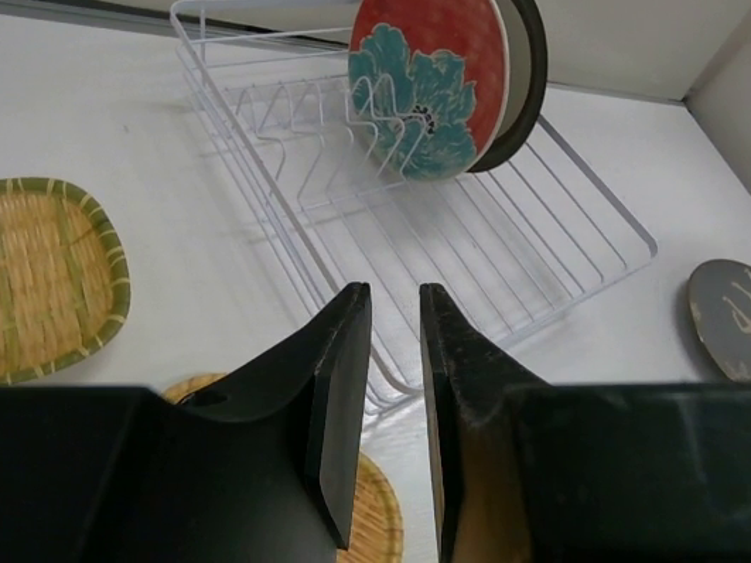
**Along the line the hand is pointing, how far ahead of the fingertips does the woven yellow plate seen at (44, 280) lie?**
5.7 inches

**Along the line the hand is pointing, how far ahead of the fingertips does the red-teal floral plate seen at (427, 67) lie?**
14.4 inches

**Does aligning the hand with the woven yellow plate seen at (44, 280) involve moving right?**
no

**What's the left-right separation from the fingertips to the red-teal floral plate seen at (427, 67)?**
0.8 inches right

